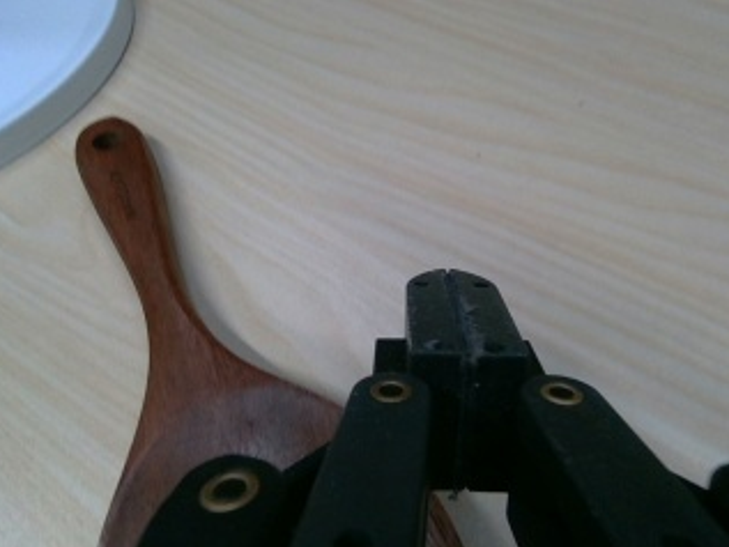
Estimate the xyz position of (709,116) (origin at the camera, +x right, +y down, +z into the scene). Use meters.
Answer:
(0.131, -0.060, 0.180)

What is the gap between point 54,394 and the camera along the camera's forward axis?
14.6 centimetres

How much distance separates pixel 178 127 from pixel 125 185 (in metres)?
0.041

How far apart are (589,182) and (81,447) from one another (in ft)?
0.574

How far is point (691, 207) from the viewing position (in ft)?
0.523

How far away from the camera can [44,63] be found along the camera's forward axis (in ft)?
0.699

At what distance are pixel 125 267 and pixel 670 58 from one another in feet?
0.733

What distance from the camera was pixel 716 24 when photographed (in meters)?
0.209

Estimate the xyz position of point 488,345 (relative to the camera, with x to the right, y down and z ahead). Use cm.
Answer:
(1.9, 1.1, 7.5)

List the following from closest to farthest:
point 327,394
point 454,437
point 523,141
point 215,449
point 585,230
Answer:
point 454,437 → point 215,449 → point 327,394 → point 585,230 → point 523,141

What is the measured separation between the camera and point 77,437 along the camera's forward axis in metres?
0.138

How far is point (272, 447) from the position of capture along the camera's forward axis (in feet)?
0.326

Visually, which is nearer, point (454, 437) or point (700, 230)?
point (454, 437)

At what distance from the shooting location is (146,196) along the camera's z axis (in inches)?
6.67

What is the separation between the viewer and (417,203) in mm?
171

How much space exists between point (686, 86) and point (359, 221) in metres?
0.143

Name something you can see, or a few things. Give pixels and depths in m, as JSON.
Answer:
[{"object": "spoon", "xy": [157, 332], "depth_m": 0.143}]

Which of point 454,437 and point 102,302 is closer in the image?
point 454,437
